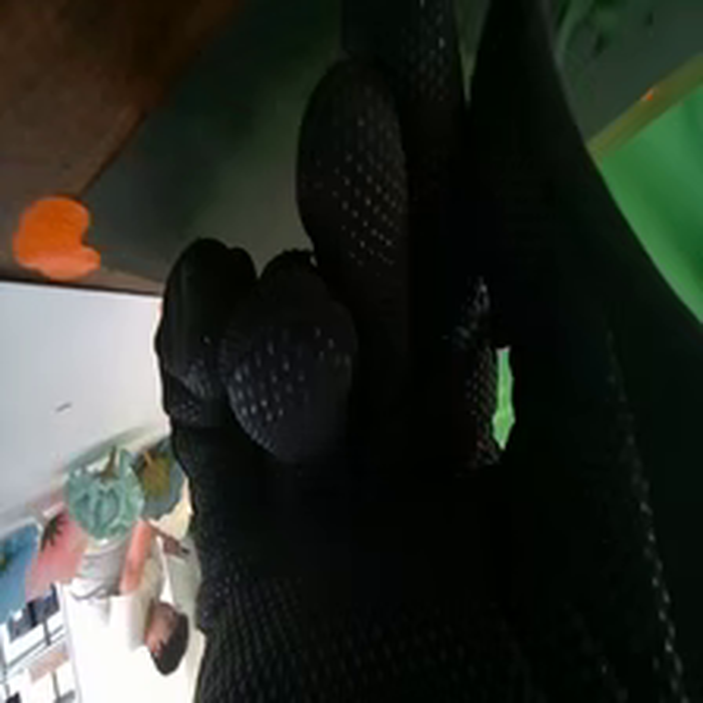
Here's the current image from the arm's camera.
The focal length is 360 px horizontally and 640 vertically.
> If I'm looking through this camera, how far away is the spot at (208, 224) in millimeters? A rough figure will do. Digits only.
129
> How far is the spot at (211, 211) from where the picture was taken in millimeters? A rough figure will do. Digits only.
125
> How far do you reckon the spot at (208, 224) is from the spot at (211, 211) in millimeters? A rough figure will do. Digits only.
4
